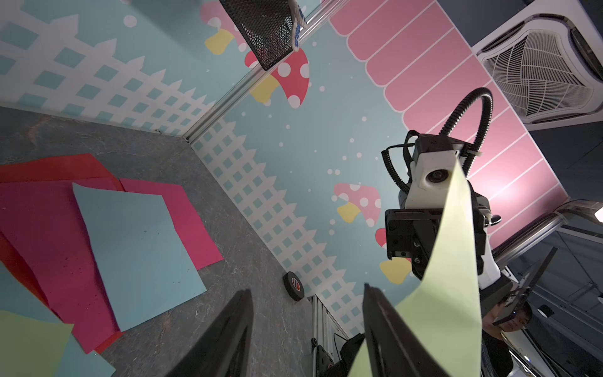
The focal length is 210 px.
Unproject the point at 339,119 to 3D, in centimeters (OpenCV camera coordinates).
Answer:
(12.6, -21.2, 75.4)

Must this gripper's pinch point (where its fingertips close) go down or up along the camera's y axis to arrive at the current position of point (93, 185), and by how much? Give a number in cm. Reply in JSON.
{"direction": "up", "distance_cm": 4.6}

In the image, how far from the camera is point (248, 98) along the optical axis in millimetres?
771

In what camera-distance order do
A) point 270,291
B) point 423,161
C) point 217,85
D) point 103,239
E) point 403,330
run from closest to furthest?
point 403,330
point 423,161
point 103,239
point 270,291
point 217,85

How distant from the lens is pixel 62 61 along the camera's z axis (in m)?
0.342

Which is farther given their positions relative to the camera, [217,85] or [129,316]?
[217,85]

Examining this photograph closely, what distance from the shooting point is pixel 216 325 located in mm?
71

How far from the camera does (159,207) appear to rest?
0.424 metres

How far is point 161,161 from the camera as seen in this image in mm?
529

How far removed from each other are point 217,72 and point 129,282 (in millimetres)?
548

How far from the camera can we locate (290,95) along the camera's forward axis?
761mm

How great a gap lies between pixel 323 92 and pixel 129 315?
728 mm

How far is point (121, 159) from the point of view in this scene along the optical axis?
0.424 m

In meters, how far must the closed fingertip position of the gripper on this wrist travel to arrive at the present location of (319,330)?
0.680

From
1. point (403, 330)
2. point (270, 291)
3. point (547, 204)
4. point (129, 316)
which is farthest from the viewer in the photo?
point (547, 204)

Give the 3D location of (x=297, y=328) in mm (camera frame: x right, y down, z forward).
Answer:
(-18, 369, 569)

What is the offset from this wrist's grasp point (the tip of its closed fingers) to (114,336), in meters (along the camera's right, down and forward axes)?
(-0.222, 0.117, 0.150)

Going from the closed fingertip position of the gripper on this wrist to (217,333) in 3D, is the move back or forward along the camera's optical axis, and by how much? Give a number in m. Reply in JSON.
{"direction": "back", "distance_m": 0.028}

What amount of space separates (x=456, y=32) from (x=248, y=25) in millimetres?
743

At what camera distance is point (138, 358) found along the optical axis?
0.821 feet

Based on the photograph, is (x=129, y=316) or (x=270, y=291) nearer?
(x=129, y=316)

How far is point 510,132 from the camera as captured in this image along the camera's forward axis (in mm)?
715

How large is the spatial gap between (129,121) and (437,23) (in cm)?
97.9

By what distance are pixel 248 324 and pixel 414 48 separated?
0.889 metres

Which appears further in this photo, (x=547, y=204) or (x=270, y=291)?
(x=547, y=204)

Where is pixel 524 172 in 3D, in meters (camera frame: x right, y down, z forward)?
(0.758, -0.035, 0.722)

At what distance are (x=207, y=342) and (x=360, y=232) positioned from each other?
76.2 centimetres
